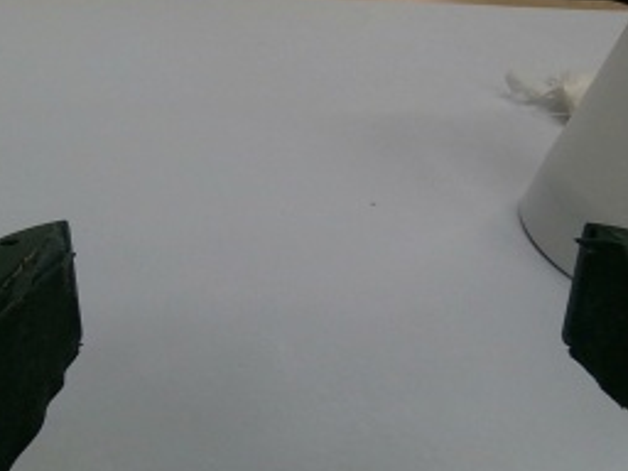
**Question:** distance from camera to the spot at (25,50)?
**Answer:** roughly 27.0 cm

**Question:** Roughly how far is the spot at (143,246) from the spot at (231,153) in the actual scene?
**Answer:** roughly 7.1 cm

**Question:** the depth at the spot at (447,283)?
**Answer:** roughly 20.5 cm

